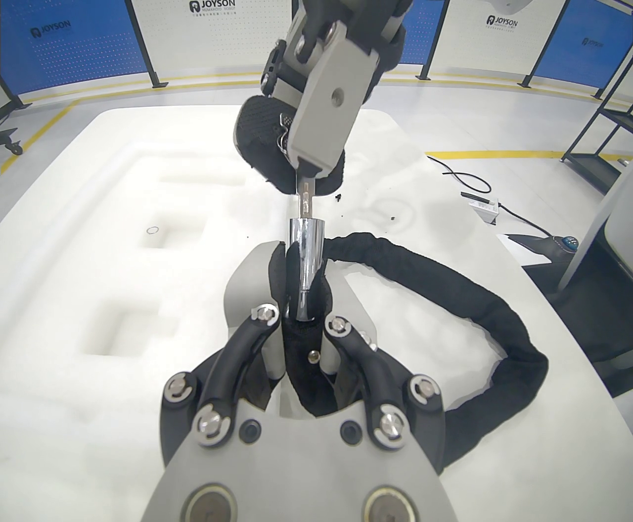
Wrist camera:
### Looking at this photo, is pixel <249, 23> or pixel <419, 296> farther from where the picture was taken?
pixel <249, 23>

### How far from the camera would you say the spot at pixel <306, 263> is? Measure in centimetres. Roughly is fine. Just the number.
12

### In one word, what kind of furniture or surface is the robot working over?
Table

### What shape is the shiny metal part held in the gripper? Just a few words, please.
A slim cylinder

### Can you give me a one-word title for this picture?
Robotics

### Which sits further from the lens, pixel <174, 28> or pixel <370, 389>?
pixel <174, 28>

### What's the as-the-crow-flies distance from the spot at pixel <306, 263> to pixel <323, 16>? Measure in centimetres. Roughly is fine. Just the number.
10

